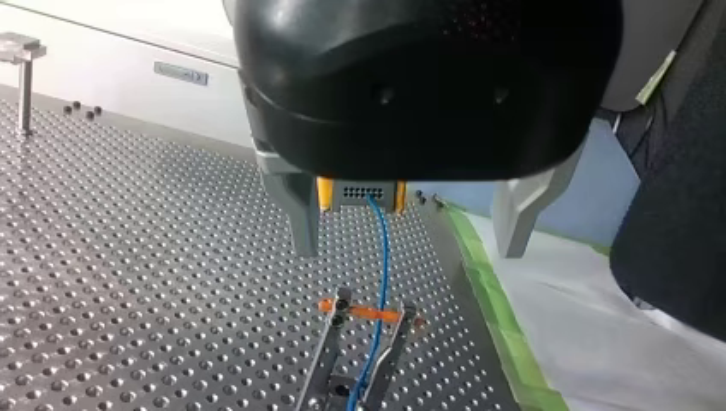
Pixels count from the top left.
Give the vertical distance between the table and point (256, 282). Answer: Its height is 0.0 centimetres.
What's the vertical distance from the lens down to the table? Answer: The camera is at 26.5 centimetres.
